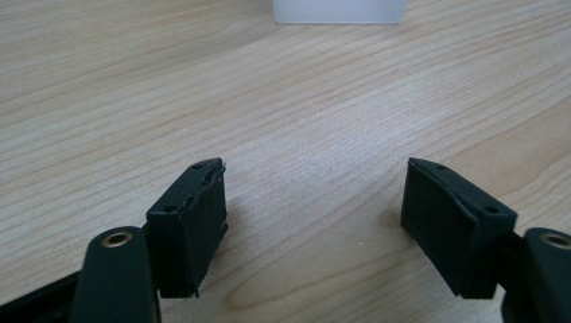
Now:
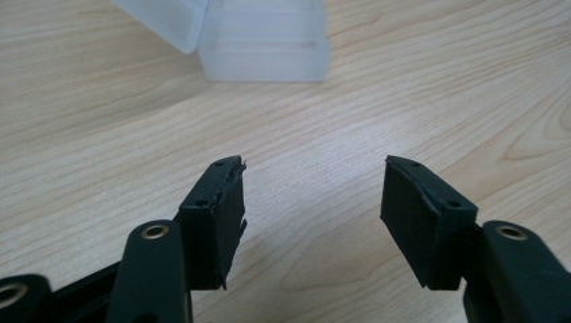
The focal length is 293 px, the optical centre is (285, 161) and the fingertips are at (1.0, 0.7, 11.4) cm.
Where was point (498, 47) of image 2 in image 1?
out of view
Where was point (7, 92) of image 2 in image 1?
[75, 35]
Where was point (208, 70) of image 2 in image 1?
[277, 13]
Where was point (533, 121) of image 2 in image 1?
out of view
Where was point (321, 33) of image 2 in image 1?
out of view
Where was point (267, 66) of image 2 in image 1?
[340, 7]
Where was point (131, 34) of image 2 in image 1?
out of view
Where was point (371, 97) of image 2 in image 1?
[452, 39]
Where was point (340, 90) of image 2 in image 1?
[417, 33]
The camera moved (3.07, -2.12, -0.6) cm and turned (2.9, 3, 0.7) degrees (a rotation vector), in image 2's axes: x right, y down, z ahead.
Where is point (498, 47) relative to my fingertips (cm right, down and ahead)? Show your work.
Same point in image 1: out of view, so can't triangulate
Depth ≈ 19.8 cm
Right of the camera ≈ 14.6 cm
Down from the camera ≈ -7.8 cm
Offset = (right, down, depth) - fingertips = (14.6, -7.8, 19.8) - (1.0, 0.7, 11.4) = (13.6, -8.5, 8.4) cm
Would the fingertips close on that exact spot? no
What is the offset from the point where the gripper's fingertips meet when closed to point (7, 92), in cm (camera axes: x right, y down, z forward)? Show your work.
Same point in image 1: (75, 35)
Lens distortion: small
With the camera's turn undone = (75, 35) rotated by (-2.9, -3, -0.7) degrees = (54, 50)
Shift in x = 54 - 7 = 47 px
Pixels from centre = 54 - 285 = -231 px
Depth = (focal length × move right - pixels from centre × move ahead) / shift = (293 × 3.07 - (-231) × (-0.6)) / 47 = (899.51 - 138.6) / 47 = 760.91 / 47 = 16.2 cm
Right of the camera ≈ -15.5 cm
Down from the camera ≈ -3.9 cm
Offset = (right, down, depth) - fingertips = (-15.5, -3.9, 16.2) - (1.0, 0.7, 11.4) = (-16.5, -4.6, 4.8) cm
Would the fingertips close on that exact spot? no
